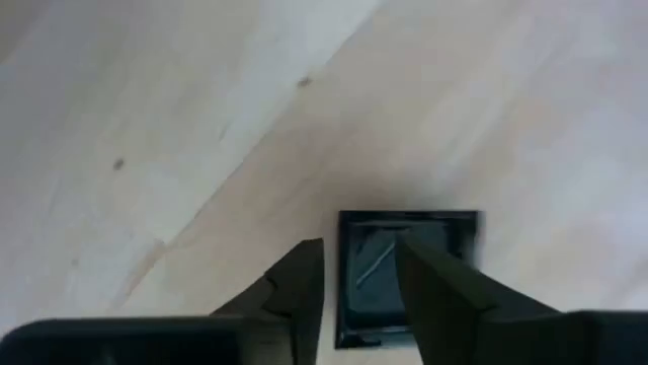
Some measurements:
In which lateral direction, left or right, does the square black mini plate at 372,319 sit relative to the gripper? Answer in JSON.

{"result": "right"}

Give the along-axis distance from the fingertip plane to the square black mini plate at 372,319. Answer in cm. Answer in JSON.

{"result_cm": 2.1}

